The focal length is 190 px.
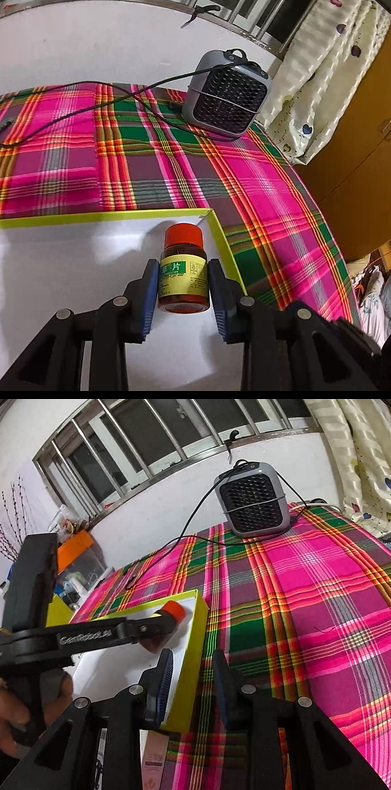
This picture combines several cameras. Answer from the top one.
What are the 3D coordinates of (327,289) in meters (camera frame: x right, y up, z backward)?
(0.193, -0.128, -0.204)

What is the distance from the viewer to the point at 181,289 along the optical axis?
0.095 m

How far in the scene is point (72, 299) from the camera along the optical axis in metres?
0.099

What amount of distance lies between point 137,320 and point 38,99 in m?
0.356

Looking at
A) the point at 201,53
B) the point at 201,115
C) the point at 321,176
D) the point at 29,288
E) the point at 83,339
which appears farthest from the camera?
the point at 321,176

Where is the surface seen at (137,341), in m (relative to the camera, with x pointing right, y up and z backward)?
(-0.023, -0.059, -0.059)

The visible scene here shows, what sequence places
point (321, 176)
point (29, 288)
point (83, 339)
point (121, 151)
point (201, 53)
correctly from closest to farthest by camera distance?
point (83, 339) → point (29, 288) → point (121, 151) → point (201, 53) → point (321, 176)

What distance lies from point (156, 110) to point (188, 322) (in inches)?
11.76

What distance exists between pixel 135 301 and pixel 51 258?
87mm

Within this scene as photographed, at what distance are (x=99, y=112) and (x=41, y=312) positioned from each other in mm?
261

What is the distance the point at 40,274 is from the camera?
0.097 meters

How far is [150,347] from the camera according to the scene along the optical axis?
0.330 feet

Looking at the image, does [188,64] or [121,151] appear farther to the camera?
[188,64]

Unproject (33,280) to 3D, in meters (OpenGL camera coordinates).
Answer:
(-0.117, -0.058, -0.092)

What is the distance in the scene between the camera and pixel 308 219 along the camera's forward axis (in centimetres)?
28.1

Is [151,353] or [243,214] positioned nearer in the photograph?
[151,353]

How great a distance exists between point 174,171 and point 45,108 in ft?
0.754

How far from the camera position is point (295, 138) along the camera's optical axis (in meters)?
0.675

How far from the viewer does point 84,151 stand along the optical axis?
18.5 centimetres

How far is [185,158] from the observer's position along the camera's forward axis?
0.785 feet

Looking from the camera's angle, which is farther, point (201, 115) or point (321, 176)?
point (321, 176)

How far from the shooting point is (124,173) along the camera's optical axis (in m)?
0.189

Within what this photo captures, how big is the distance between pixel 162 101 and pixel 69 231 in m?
0.293
